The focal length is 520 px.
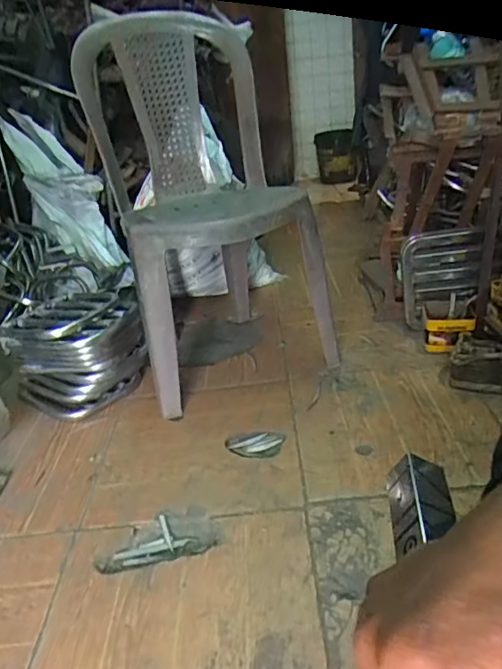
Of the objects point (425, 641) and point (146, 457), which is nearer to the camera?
point (425, 641)

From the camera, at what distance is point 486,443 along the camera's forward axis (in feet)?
3.331

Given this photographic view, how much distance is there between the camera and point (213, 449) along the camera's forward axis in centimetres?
108.4

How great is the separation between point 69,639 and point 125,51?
1.214m

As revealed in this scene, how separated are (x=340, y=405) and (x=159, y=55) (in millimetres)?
980

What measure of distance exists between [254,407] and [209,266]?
606 millimetres

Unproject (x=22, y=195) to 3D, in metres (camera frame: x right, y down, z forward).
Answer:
(-0.884, -0.537, 2.012)

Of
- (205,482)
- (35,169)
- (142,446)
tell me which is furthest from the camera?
(35,169)

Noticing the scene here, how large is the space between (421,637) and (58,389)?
4.036 ft

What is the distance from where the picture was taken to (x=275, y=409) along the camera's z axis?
118.6 centimetres

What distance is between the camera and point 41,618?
779 mm

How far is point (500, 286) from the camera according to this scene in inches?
46.22

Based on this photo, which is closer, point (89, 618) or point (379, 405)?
point (89, 618)

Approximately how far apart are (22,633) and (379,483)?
62.3 centimetres

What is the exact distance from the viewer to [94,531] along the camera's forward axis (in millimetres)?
917

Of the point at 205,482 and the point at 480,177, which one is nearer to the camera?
the point at 205,482

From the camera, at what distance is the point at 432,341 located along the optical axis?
1336 millimetres

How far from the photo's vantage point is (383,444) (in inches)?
41.01

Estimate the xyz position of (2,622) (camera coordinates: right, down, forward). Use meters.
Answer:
(-0.373, 0.432, 0.780)

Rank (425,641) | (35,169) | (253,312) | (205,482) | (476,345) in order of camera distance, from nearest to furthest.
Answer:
(425,641) → (205,482) → (476,345) → (253,312) → (35,169)

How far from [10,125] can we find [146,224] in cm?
118.4

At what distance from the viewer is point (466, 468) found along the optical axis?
0.968 meters

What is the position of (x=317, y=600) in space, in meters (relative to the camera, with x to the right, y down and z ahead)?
(0.096, 0.386, 0.756)
